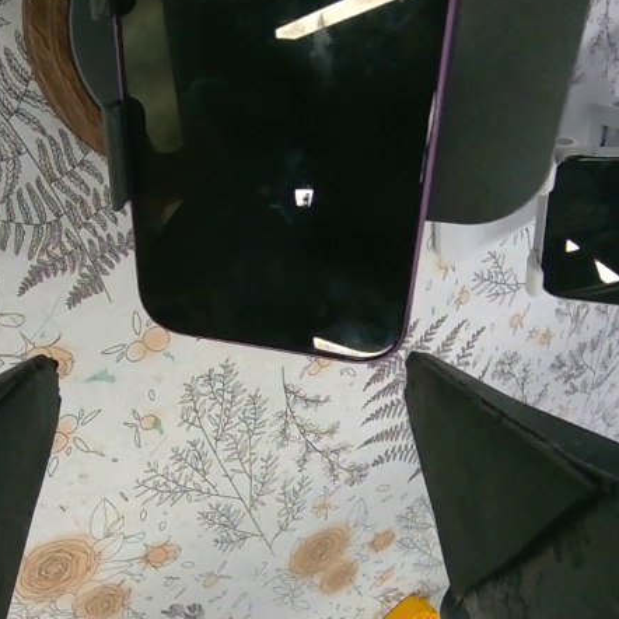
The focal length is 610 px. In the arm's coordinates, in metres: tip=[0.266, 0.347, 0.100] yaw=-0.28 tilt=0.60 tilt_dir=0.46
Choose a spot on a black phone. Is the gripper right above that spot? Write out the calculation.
Black phone: at (279, 38)
Going straight down, the gripper lands at: (204, 333)
Gap right in the picture ≈ 0.013 m
Gap up in the picture ≈ 0.074 m
Picture right, in the arm's axes = (cos(yaw), sin(yaw)) = (cos(-0.28), sin(-0.28)) = (0.961, -0.276)
Picture up, in the arm's axes = (-sin(yaw), cos(yaw)) = (0.276, 0.961)
Move = gap right · picture right + gap up · picture up = 0.013 · (0.961, -0.276) + 0.074 · (0.276, 0.961) = (0.033, 0.068) m
Target = tip + move = (0.266, 0.347) + (0.033, 0.068) = (0.299, 0.415) m
Distance to move = √(0.033² + 0.068²) = 0.076 m
Lined up (within 0.02 m)? 0.076 ≥ 0.02, so no
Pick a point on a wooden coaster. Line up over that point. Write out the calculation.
Wooden coaster: at (81, 108)
Going straight down, the gripper lands at: (204, 333)
Gap right in the picture ≈ -0.011 m
Gap up in the picture ≈ 0.048 m
Picture right, in the arm's axes = (cos(yaw), sin(yaw)) = (cos(-0.28), sin(-0.28)) = (0.961, -0.276)
Picture up, in the arm's axes = (-sin(yaw), cos(yaw)) = (0.276, 0.961)
Move = gap right · picture right + gap up · picture up = -0.011 · (0.961, -0.276) + 0.048 · (0.276, 0.961) = (0.003, 0.049) m
Target = tip + move = (0.266, 0.347) + (0.003, 0.049) = (0.269, 0.396) m
Distance to move = √(0.003² + 0.049²) = 0.049 m
Already lined up (within 0.02 m)? 0.049 ≥ 0.02, so no
